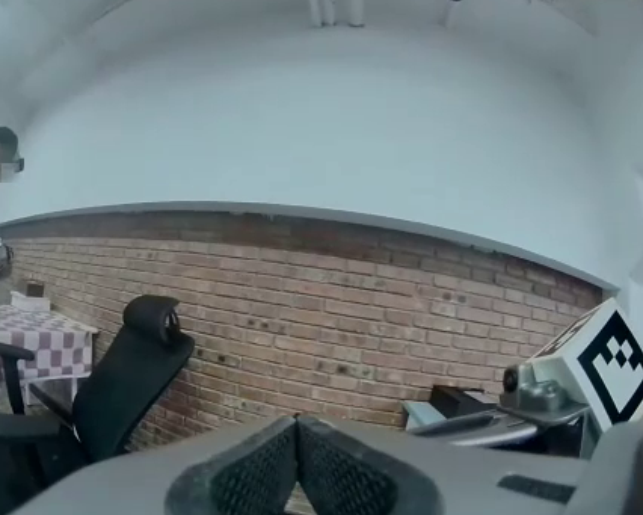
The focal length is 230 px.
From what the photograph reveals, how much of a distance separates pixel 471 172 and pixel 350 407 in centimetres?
108.1

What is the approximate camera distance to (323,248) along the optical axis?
37.53 inches

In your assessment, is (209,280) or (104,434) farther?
(209,280)

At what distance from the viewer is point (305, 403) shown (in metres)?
0.790

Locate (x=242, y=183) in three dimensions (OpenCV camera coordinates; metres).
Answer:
(-0.313, -0.308, 0.891)

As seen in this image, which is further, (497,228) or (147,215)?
(147,215)

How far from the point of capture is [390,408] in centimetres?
78.2

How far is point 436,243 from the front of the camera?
0.953 metres

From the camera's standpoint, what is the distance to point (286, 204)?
0.861 meters

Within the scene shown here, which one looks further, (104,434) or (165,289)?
(165,289)

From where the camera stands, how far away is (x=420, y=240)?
0.957 metres

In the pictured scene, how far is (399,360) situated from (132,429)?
3.176ft

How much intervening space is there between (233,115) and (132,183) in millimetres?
607

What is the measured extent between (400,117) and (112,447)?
1604 mm

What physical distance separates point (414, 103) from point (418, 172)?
1.306 ft

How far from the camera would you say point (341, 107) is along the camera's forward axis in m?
0.972

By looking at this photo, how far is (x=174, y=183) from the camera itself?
2.991 ft

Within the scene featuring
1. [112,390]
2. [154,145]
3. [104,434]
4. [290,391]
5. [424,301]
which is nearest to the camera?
[104,434]

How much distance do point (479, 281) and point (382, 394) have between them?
0.637m

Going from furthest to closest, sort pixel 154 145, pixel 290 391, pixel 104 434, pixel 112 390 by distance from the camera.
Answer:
pixel 154 145 > pixel 290 391 > pixel 112 390 > pixel 104 434

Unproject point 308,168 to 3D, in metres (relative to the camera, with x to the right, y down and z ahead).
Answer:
(-0.046, -0.353, 0.896)

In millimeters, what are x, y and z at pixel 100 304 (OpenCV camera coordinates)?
(-1227, 208, 910)

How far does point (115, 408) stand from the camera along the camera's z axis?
441mm
